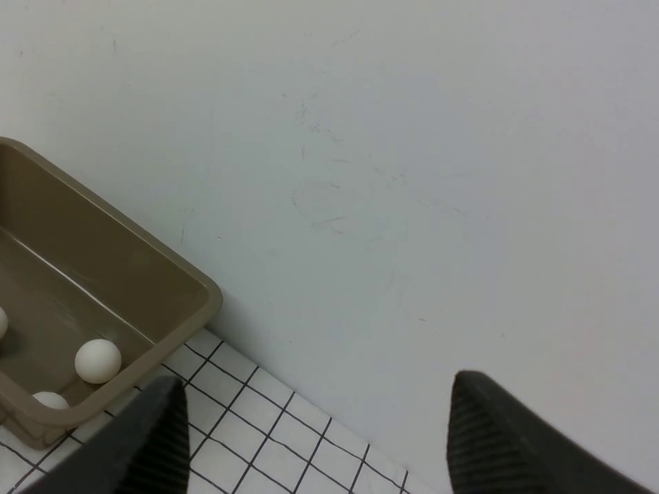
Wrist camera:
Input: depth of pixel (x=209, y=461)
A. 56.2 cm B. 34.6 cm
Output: A
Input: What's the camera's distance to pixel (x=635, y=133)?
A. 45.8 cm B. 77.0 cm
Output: A
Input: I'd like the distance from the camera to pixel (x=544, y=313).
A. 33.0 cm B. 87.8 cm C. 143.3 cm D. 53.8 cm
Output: D
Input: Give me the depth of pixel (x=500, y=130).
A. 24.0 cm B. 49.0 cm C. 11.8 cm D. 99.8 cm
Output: B
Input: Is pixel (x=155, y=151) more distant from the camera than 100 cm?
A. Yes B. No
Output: B
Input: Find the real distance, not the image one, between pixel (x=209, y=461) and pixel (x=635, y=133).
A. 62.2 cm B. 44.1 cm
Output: B
